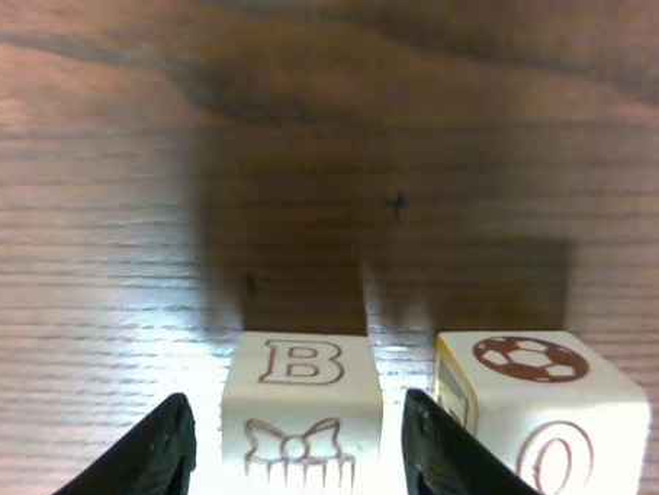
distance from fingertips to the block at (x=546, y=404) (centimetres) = 4.8
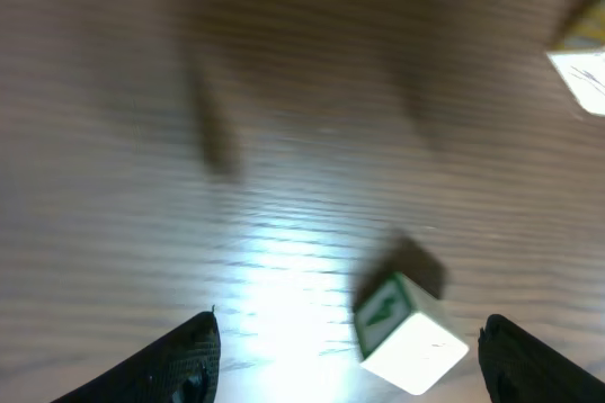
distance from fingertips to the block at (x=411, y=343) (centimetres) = 4.8
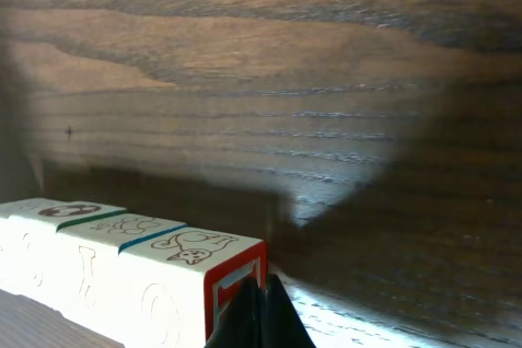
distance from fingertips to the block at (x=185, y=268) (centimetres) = 2.1
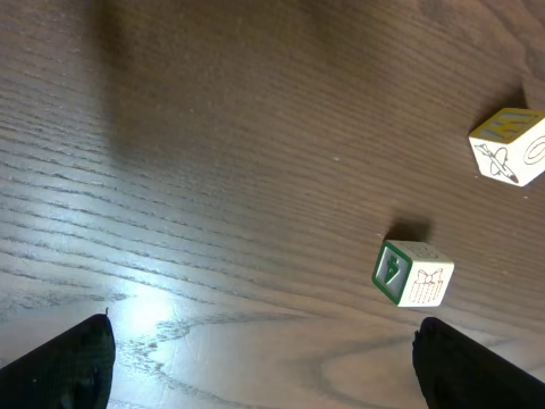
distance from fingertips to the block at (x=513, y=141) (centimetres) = 17.8
